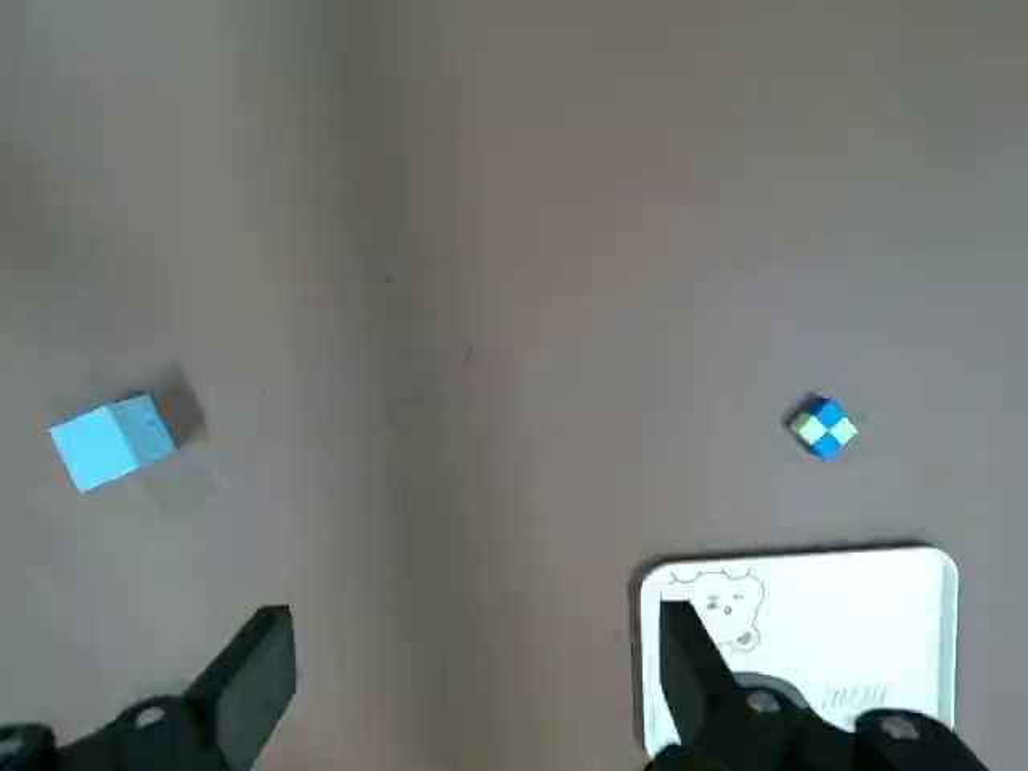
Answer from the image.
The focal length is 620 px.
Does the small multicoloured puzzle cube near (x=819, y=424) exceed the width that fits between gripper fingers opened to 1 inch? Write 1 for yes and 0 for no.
1
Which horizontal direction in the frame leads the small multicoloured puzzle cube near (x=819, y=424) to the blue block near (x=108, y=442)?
left
